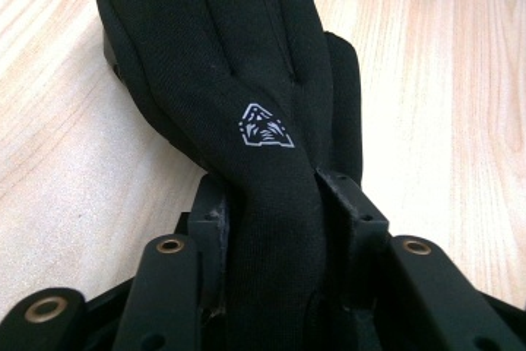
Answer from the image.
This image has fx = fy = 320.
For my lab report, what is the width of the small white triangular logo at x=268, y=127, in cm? 1.2 cm
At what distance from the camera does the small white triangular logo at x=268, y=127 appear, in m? 0.088 m
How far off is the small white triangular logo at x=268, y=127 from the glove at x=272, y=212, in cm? 2.4 cm
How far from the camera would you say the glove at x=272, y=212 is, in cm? 8.0 cm
